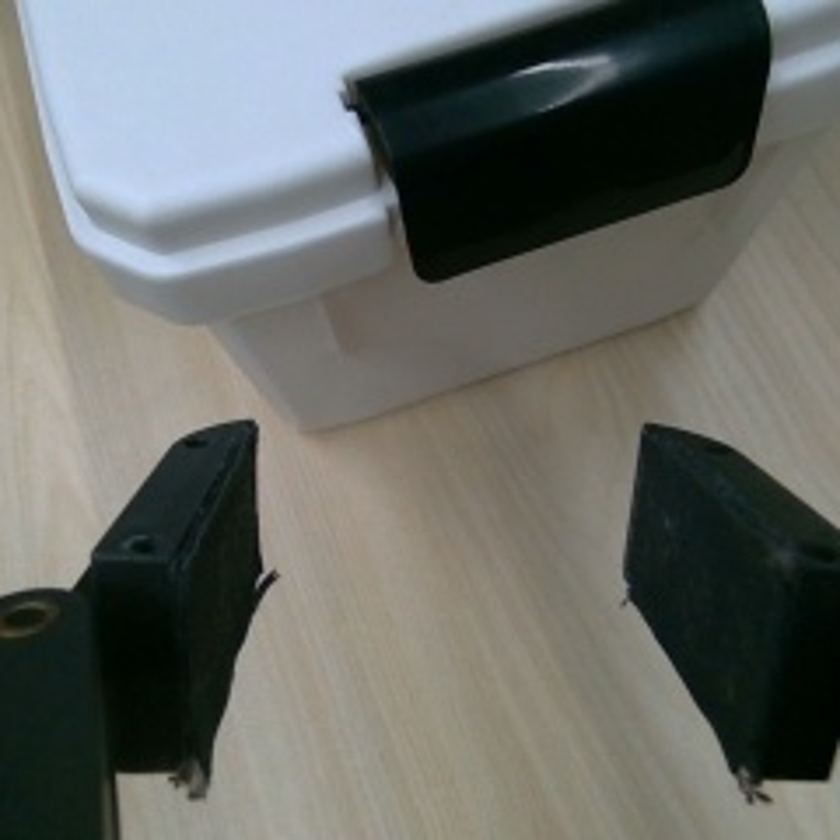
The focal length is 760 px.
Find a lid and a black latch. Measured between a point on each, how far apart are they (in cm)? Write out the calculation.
Lid: pixel (229, 201), depth ~ 12.9 cm
Black latch: pixel (575, 124), depth ~ 12.8 cm
Offset in the image plane ~ 6.0 cm
Depth offset = 12.9 - 12.8 = 0.1 cm
Distance = sqrt(offset in the image plane**2 + depth offset**2) = sqrt(6.0**2 + 0.1**2) = 6.0 cm
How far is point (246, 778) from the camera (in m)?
0.234
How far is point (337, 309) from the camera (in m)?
0.187
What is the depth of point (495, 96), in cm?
12.6
